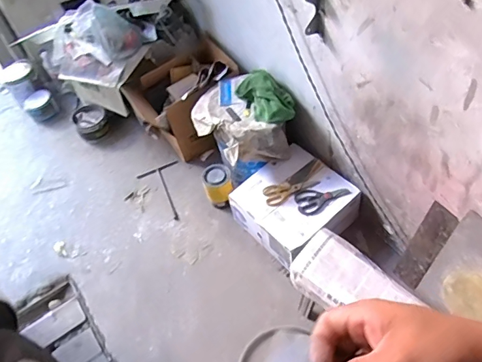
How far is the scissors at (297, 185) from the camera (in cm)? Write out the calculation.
Edge pixels: (266, 200), (323, 166)
True size parallel to the image plane ≈ 22.6 cm
Apparent size = √((323 − 266)² + (200 − 166)²) = 66 px
Focal length ≈ 430 px
Depth = focal length × true size ÷ apparent size = 430 × 22.6 ÷ 66 = 147.2 cm
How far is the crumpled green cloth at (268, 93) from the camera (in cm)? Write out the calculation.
Edge pixels: (247, 74), (285, 122)
True size parallel to the image plane ≈ 20.7 cm
Apparent size = √((285 − 247)² + (122 − 74)²) = 61 px
Depth = focal length × true size ÷ apparent size = 430 × 20.7 ÷ 61 = 145.9 cm
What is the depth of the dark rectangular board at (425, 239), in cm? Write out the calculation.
Edge pixels: (447, 210), (402, 280)
True size parallel to the image plane ≈ 24.5 cm
Apparent size = √((447 − 402)² + (280 − 210)²) = 83 px
Depth = focal length × true size ÷ apparent size = 430 × 24.5 ÷ 83 = 126.9 cm
